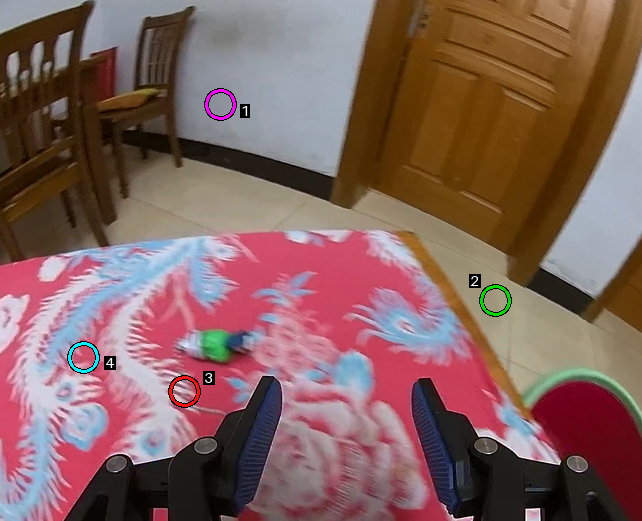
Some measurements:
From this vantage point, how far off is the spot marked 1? Approximately 1.443 metres.
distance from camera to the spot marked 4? Approximately 0.180 metres.
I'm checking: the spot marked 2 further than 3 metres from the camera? No.
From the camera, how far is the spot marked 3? Approximately 0.178 metres.
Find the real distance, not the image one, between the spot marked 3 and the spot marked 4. Approximately 0.091 metres.
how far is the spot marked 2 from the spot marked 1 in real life Approximately 1.586 metres.
